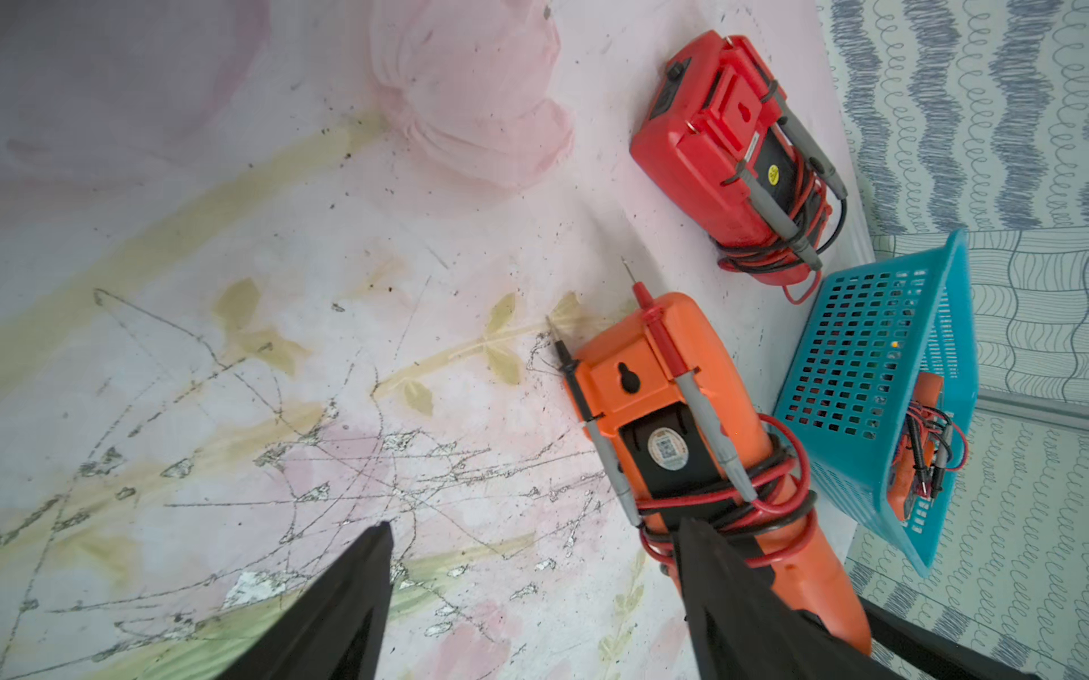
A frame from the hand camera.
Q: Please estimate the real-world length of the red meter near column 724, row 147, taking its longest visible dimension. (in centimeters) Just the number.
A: 16.7
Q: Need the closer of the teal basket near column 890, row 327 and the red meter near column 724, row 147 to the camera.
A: red meter
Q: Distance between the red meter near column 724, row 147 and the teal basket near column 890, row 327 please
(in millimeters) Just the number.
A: 278
